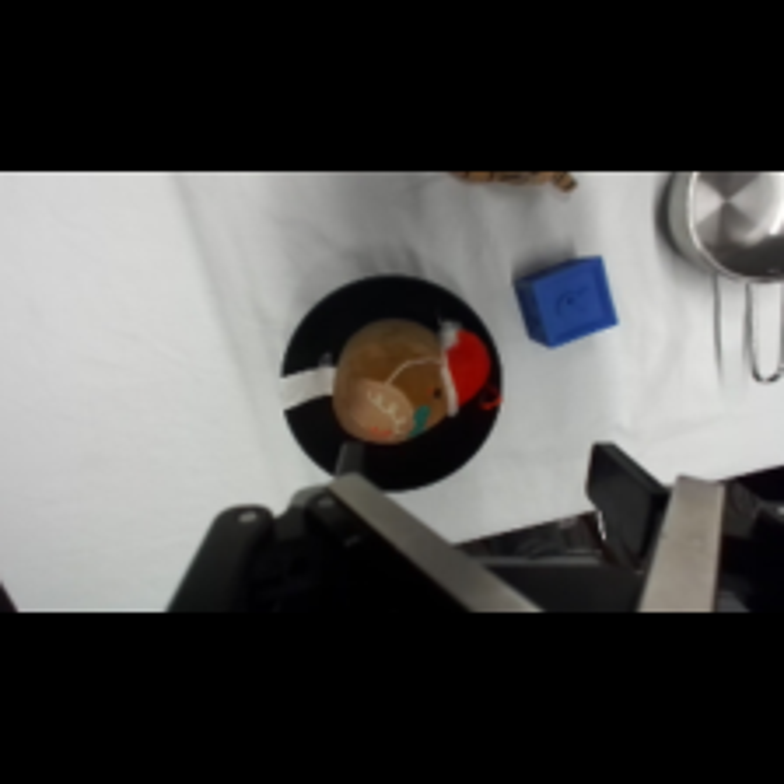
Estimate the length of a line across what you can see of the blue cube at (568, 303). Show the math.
Actual size: about 5.5 cm
Endpoints: (557, 270), (579, 336)
Size in pixels = sqrt((579 - 557)^2 + (336 - 270)^2) = 70 px
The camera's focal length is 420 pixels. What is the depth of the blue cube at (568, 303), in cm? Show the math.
Depth = focal length * actual size / size in pixels = 420 * 5.5 / 70 = 33.0 cm
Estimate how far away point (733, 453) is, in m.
0.413
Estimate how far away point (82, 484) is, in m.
0.416
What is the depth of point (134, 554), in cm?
43.7
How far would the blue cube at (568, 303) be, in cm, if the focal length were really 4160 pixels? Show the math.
Depth = focal length * actual size / size in pixels = 4160 * 5.5 / 70 = 326.9 cm
